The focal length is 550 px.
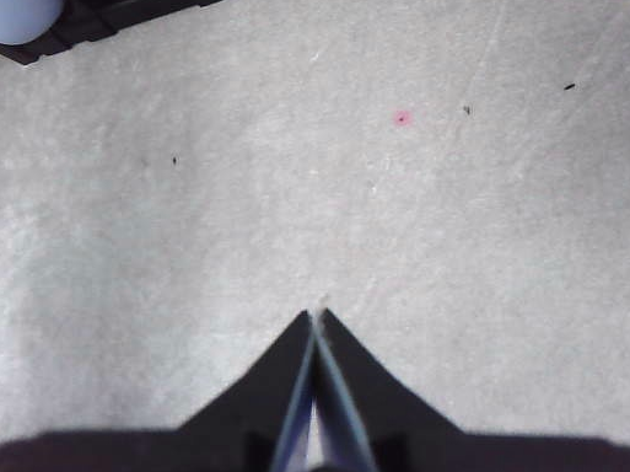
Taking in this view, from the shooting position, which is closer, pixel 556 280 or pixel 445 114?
pixel 556 280

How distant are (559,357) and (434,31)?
197 millimetres

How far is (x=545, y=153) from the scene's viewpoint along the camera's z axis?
11.69 inches

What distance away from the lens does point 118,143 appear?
0.408 m

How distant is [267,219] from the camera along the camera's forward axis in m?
0.356

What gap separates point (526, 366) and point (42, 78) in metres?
0.413

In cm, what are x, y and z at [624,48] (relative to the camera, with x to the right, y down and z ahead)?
(16.2, -9.8, 28.8)

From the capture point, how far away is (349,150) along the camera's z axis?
1.116 ft

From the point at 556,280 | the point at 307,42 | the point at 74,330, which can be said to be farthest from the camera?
the point at 74,330

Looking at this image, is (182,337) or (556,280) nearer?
(556,280)

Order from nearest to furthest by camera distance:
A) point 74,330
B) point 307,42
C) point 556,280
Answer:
point 556,280, point 307,42, point 74,330

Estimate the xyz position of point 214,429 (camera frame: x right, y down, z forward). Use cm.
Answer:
(-1.4, 2.7, 7.8)

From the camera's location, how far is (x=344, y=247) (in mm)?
334

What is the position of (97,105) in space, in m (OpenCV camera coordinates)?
(-0.165, -0.100, 0.420)

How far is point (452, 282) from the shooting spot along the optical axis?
1.012 feet

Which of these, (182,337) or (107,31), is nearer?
(182,337)

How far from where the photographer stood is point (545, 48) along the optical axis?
0.994 feet

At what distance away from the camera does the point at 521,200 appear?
0.981 ft

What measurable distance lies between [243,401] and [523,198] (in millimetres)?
249

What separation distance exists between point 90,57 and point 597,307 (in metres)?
0.391

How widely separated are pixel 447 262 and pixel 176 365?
7.42 inches

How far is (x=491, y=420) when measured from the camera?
0.293 metres

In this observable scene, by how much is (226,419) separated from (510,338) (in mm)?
243
